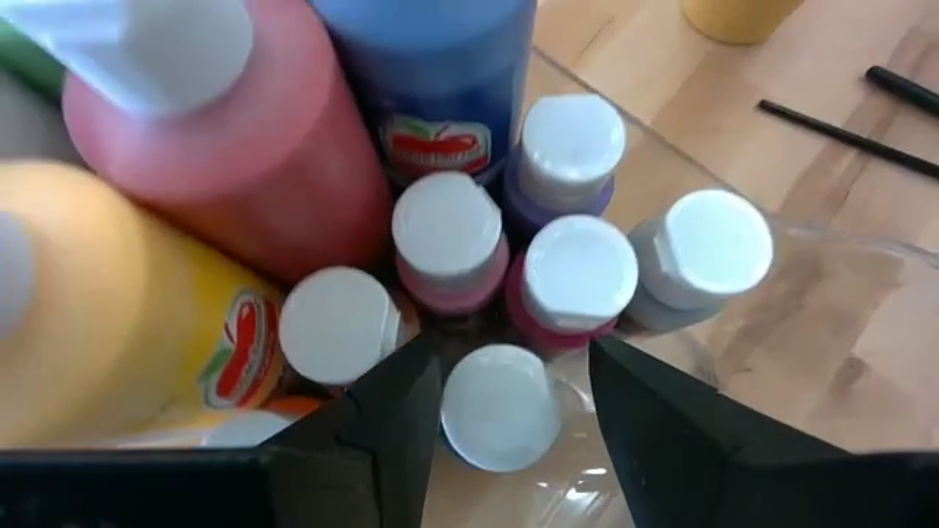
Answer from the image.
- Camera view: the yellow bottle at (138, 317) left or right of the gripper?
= left
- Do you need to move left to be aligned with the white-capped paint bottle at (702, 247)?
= no
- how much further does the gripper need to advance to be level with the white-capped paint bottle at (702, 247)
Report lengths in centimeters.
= 1.1
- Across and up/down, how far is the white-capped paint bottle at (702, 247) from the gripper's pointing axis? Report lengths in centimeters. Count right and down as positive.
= (4.4, -2.2)
